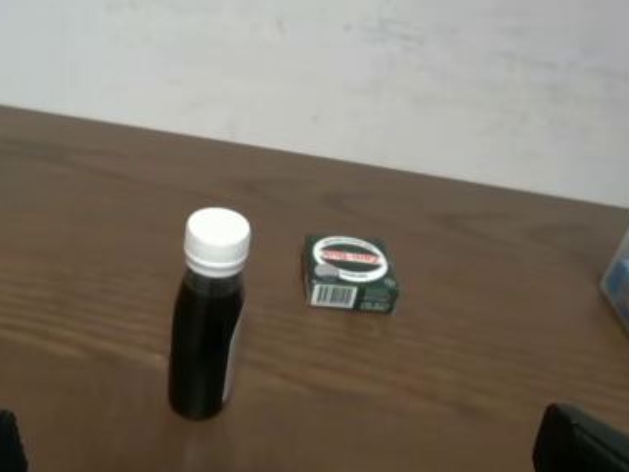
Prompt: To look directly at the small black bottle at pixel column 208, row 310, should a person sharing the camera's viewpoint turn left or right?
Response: left

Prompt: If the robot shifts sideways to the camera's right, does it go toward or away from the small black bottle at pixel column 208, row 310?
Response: away from

